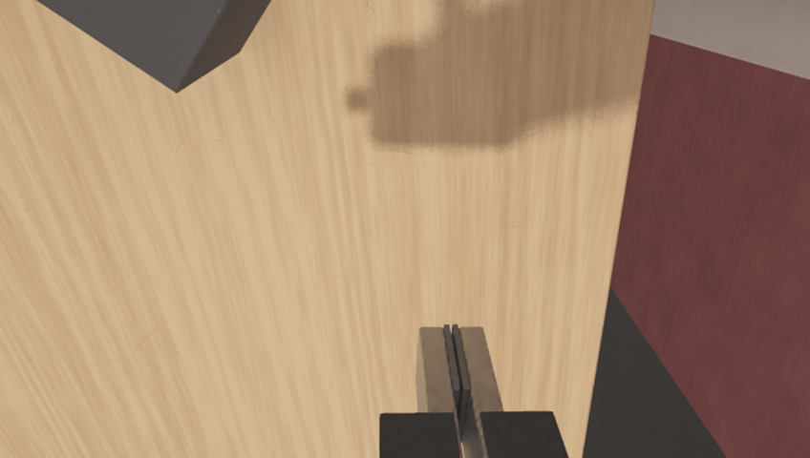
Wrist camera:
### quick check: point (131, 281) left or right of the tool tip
Left!

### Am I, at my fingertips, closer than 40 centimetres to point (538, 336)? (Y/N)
Y

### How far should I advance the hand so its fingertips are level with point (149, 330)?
Estimated 18.2 centimetres.

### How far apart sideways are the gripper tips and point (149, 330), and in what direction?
Something like 19.9 centimetres to the left.

